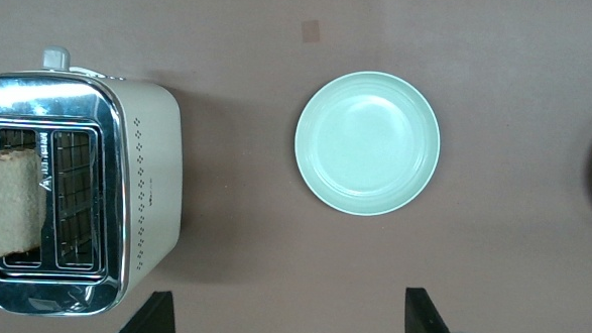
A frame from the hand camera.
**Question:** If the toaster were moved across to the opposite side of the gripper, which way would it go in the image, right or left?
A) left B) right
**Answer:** B) right

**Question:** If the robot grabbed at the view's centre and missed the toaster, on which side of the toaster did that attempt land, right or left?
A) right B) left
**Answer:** A) right

